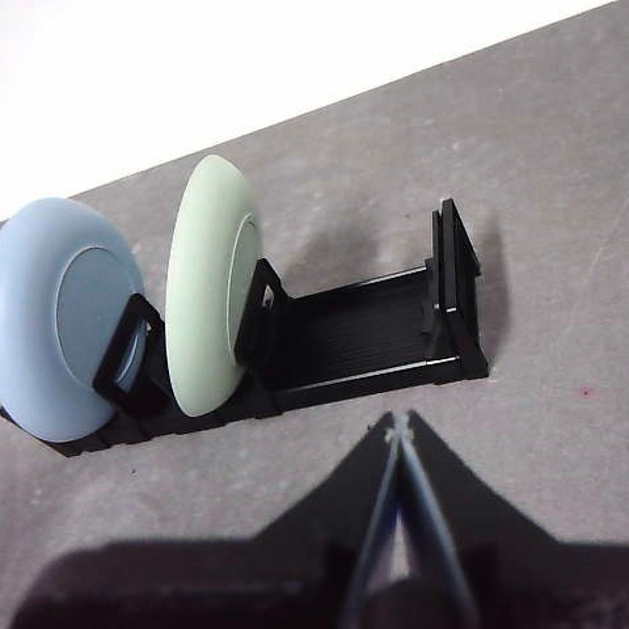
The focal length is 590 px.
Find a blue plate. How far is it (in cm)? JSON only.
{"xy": [59, 274], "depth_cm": 44.6}
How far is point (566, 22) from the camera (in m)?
0.722
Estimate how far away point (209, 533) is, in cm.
43.4
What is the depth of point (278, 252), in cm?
63.6
